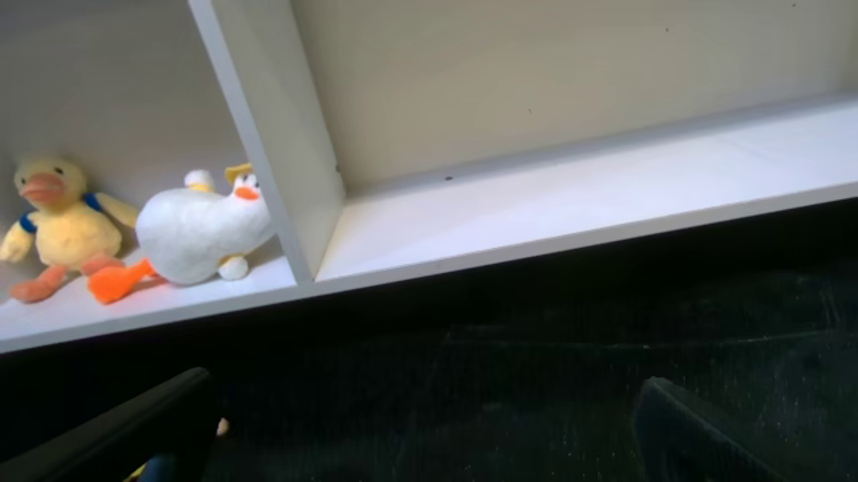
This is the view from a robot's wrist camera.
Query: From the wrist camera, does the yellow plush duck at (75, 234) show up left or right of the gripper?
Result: left
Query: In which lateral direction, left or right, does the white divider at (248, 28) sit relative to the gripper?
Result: left
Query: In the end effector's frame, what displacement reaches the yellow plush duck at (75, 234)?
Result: Left 13.0 inches, down 4.3 inches and forward 11.0 inches
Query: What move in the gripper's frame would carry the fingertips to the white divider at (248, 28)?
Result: Left 4.8 inches, up 2.5 inches and forward 9.7 inches
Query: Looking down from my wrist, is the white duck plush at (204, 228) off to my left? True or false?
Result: True
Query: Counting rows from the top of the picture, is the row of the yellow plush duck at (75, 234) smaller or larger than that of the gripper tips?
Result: Smaller
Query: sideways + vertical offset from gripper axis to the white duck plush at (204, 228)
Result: Left 6.8 inches and down 2.9 inches
